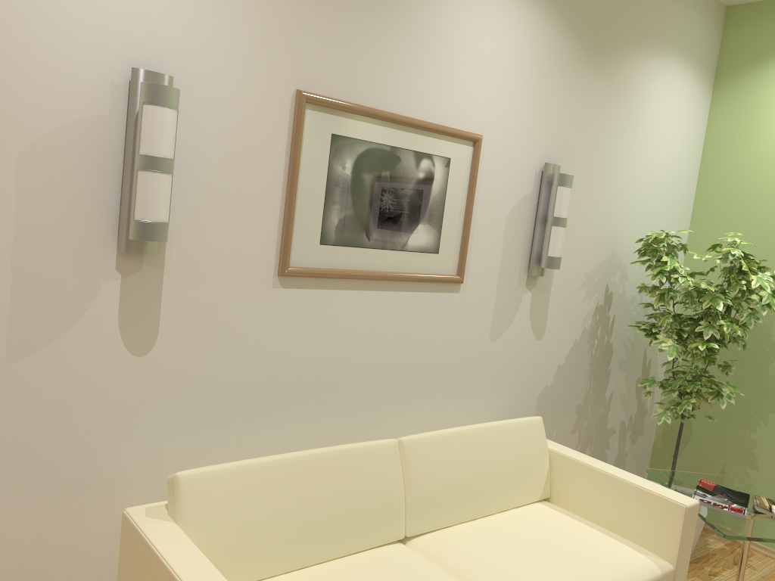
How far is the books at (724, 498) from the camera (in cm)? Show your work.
Edges: (695, 488), (747, 506)
True size: about 26.0 cm
Size in pixels = sqrt((747 - 695)^2 + (506 - 488)^2) = 55 px
Focal length: about 670 px
Distance from the camera = focal length * true size / size in pixels = 670 * 26.0 / 55 = 316.7 cm
